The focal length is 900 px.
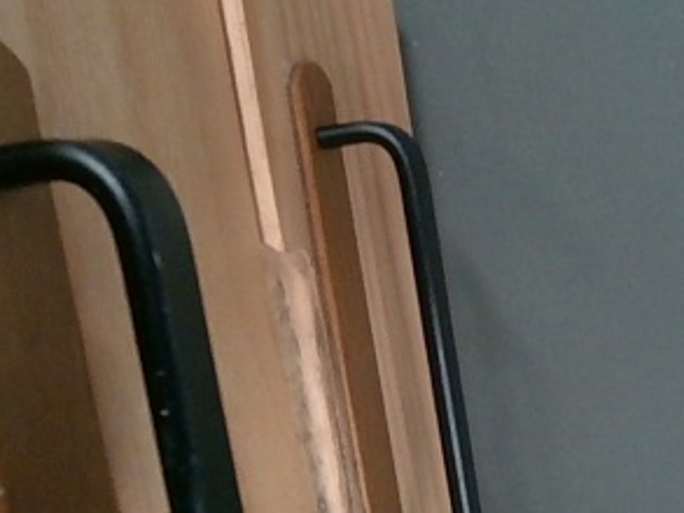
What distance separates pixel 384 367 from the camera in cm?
31.8

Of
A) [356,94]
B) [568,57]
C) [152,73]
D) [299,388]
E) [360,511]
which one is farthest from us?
[568,57]

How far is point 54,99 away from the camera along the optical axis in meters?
0.18

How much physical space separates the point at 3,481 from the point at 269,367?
105mm

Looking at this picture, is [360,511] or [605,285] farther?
[605,285]

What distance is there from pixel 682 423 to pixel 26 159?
13.00 inches

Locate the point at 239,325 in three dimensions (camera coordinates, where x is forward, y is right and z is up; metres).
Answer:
(0.241, -0.026, -0.018)

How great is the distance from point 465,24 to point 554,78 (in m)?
0.05

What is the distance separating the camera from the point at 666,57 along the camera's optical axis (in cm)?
37.5

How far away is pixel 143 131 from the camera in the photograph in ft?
0.69

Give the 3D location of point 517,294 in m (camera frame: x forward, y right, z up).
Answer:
(0.413, 0.082, -0.018)

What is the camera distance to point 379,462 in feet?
1.00

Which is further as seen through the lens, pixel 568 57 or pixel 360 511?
pixel 568 57

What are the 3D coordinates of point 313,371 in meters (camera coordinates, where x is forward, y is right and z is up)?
(0.272, -0.008, -0.034)

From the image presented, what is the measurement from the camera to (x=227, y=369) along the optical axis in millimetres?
230

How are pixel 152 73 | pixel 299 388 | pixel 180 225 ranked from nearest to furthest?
pixel 180 225
pixel 152 73
pixel 299 388

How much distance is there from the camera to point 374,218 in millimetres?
323

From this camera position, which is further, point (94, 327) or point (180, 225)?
point (94, 327)

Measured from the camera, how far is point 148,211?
0.15m

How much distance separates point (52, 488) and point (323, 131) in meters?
0.15

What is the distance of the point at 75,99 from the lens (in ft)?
0.62

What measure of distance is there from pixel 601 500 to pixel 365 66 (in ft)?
0.75

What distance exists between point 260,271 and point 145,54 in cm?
6.8
